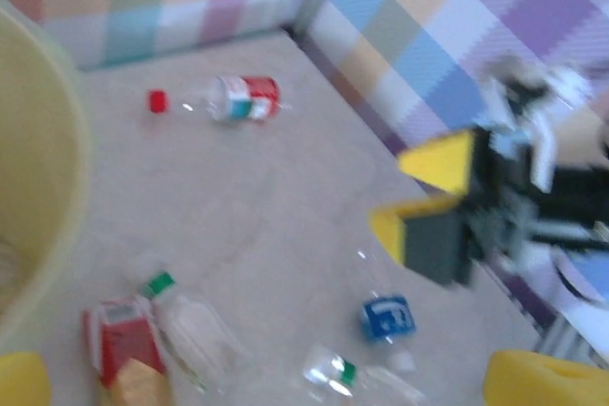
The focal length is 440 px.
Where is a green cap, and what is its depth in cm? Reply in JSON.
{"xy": [163, 280], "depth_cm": 45.7}
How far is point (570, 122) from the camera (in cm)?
63.6
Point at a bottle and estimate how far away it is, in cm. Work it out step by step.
Position in the image: (230, 98)
Edges: (148, 99), (283, 99)
Apparent size = 283 − 148 = 135 px
True size ≈ 20.1 cm
Depth = focal length × true size ÷ apparent size = 440 × 20.1 ÷ 135 = 65.5 cm
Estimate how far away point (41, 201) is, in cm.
30.3
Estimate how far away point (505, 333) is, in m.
0.677
